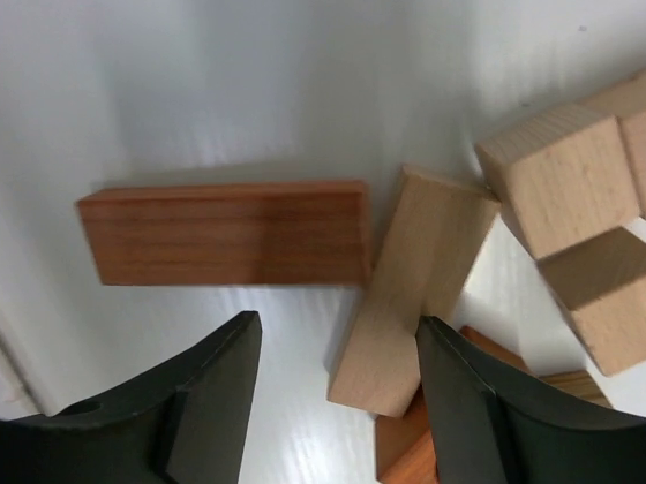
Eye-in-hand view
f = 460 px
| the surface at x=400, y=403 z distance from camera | 16.0cm |
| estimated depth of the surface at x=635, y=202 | 11.2cm |
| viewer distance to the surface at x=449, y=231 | 13.4cm |
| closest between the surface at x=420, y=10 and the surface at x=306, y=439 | the surface at x=420, y=10 |
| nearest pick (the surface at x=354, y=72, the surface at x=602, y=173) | the surface at x=602, y=173 |
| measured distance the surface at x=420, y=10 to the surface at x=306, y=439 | 16.6cm |
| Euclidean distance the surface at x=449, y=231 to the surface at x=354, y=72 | 5.4cm |
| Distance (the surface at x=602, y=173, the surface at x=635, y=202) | 1.3cm |
